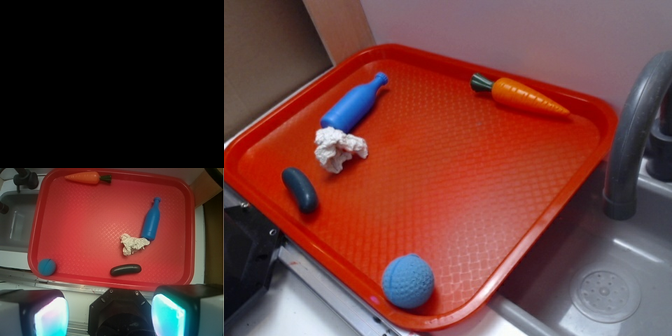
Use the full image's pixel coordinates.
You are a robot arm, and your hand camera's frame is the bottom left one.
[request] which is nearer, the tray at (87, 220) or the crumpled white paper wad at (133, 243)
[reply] the crumpled white paper wad
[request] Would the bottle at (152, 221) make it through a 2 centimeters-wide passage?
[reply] no
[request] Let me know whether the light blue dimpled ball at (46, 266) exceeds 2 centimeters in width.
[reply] yes
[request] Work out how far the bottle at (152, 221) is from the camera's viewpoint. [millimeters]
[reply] 265 millimeters
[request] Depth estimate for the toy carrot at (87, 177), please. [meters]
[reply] 0.293 meters
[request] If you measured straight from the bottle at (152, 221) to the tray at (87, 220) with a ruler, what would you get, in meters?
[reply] 0.158 meters
